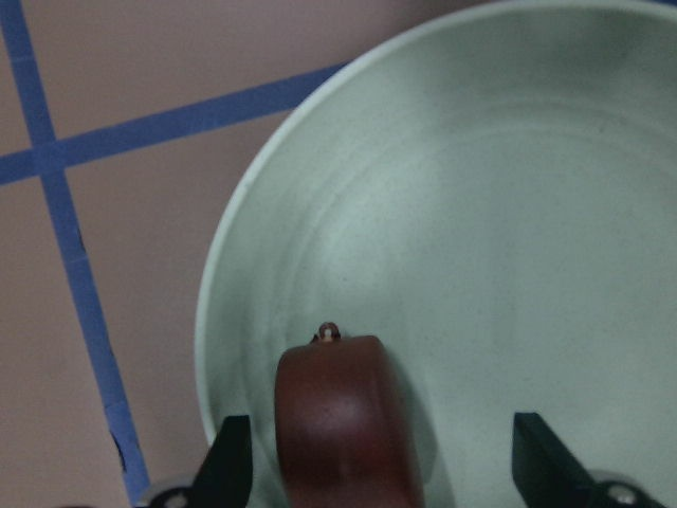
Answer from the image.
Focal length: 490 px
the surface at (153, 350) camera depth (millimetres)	175
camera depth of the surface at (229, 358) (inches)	6.0
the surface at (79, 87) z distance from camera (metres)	0.166
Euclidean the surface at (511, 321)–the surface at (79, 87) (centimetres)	16.4
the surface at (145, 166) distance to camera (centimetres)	16.7
